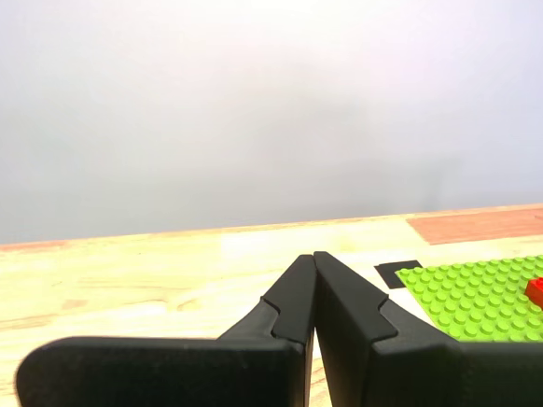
In the real scene, the surface at (416, 192) and the surface at (369, 127) are separated by 11 inches, point to point.
Of the surface at (416, 192) and the surface at (428, 237), the one with the larger depth is the surface at (416, 192).
The distance between the lens and the surface at (369, 127) is 41 inches.
